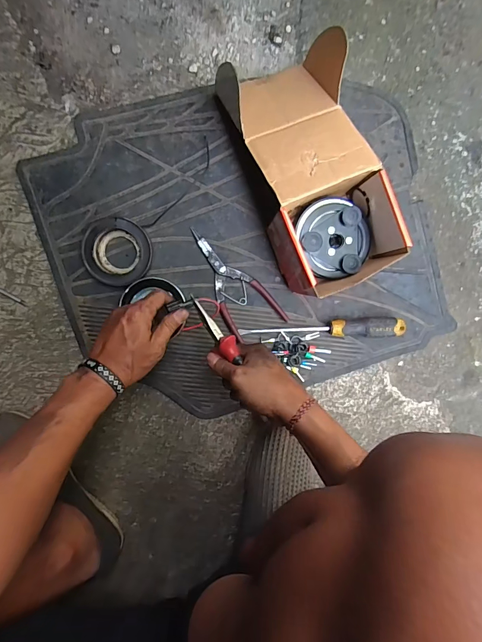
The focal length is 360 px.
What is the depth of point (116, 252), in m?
0.50
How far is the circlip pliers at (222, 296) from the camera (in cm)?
53.5
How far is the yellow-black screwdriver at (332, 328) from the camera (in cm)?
54.5
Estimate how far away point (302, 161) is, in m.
0.43
